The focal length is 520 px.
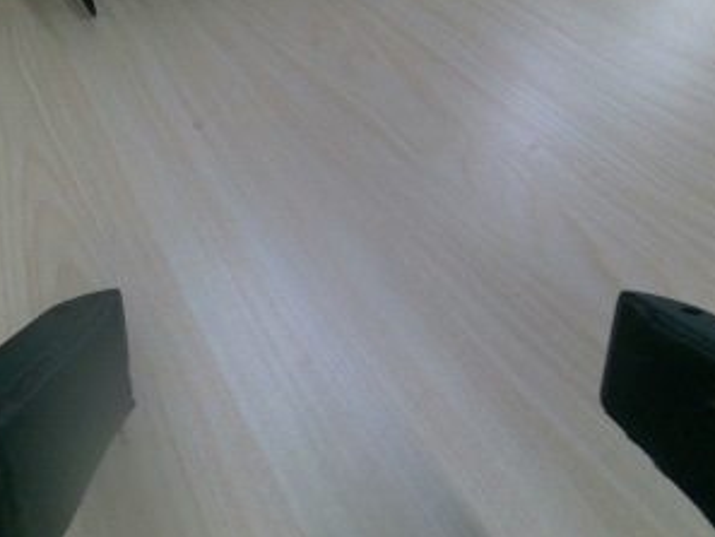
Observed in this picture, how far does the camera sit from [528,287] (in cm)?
19.6

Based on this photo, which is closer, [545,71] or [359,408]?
[359,408]

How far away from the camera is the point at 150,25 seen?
0.321 metres

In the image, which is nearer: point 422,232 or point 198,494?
point 198,494

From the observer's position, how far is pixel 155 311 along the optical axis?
185 millimetres

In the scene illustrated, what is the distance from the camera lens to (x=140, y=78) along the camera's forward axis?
0.928ft

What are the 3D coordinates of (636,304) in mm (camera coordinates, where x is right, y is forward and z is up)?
(47, 91, -6)

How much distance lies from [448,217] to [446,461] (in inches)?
3.94

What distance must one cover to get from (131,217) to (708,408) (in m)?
0.204

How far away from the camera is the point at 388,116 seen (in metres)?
0.262

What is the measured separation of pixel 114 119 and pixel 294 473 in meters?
0.203

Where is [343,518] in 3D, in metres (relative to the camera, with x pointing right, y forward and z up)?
(-0.004, 0.143, -0.070)

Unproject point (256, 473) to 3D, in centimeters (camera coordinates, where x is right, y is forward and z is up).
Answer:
(-3.0, 15.0, -6.0)

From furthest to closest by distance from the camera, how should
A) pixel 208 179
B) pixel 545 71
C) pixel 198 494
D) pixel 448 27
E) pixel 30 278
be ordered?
pixel 448 27, pixel 545 71, pixel 208 179, pixel 30 278, pixel 198 494

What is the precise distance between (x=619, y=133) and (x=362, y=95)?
124 millimetres

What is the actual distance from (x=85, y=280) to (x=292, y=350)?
8.8 cm

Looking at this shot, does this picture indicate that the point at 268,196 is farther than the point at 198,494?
Yes

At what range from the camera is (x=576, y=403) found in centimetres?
16.8

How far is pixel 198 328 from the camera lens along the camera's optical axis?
0.181 metres

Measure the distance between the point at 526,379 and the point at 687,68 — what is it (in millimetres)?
219

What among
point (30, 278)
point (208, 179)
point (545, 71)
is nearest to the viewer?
point (30, 278)

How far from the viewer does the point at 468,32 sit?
31.4 cm

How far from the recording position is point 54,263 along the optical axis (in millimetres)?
199
